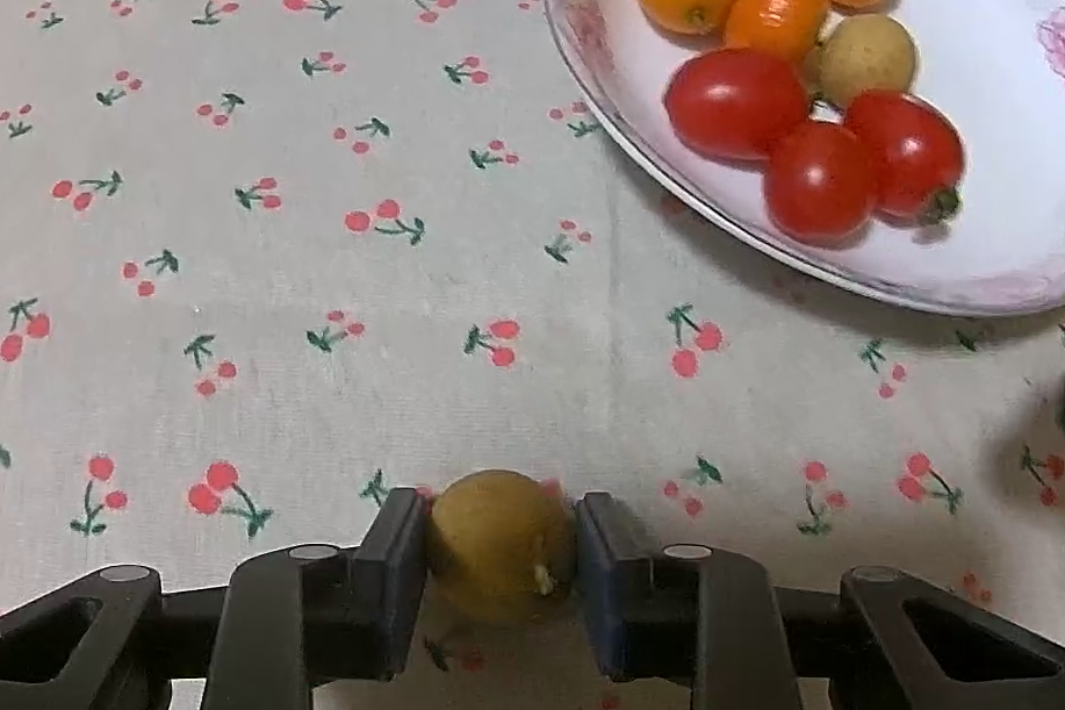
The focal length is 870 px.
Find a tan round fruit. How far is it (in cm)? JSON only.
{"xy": [498, 549], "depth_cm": 14.1}
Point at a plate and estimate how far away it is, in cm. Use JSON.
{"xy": [1021, 62], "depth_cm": 24.0}
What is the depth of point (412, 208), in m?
0.213
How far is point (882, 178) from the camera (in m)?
0.198
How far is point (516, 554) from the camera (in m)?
0.141
